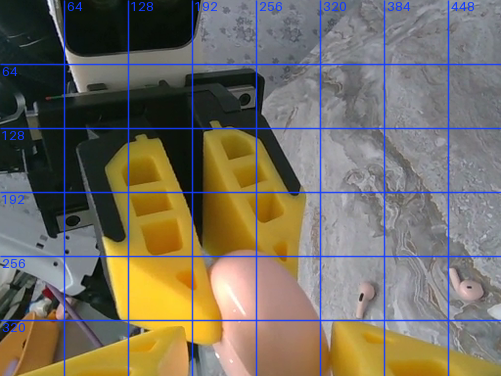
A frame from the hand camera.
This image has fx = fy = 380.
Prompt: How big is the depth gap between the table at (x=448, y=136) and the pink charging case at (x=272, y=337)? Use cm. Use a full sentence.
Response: The distance from the camera to the table at (x=448, y=136) exceeds that to the pink charging case at (x=272, y=337) by 29.0 centimeters.

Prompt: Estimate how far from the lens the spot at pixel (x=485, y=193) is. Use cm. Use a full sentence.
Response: In camera coordinates, the spot at pixel (x=485, y=193) has a depth of 32.2 centimeters.

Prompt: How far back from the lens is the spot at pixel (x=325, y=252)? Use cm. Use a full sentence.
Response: The scene depth at the spot at pixel (x=325, y=252) is 41.5 centimeters.

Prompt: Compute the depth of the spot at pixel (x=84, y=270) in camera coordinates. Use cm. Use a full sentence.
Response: The picture puts the spot at pixel (x=84, y=270) at a depth of 45.7 centimeters.

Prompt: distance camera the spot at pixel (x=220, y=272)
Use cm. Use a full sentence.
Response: From where the picture was taken, the spot at pixel (x=220, y=272) is about 10.2 centimeters away.

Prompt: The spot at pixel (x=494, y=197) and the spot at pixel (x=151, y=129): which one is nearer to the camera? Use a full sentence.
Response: Depth-wise, of the spot at pixel (x=494, y=197) and the spot at pixel (x=151, y=129), the nearer is the spot at pixel (x=151, y=129).

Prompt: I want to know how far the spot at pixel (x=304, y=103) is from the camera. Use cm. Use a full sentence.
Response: Judging by eye, the spot at pixel (x=304, y=103) is 60.1 centimeters from the camera.

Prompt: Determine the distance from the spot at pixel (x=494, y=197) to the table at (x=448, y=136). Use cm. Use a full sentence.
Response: The Euclidean distance from the spot at pixel (x=494, y=197) to the table at (x=448, y=136) measures 8.7 centimeters.

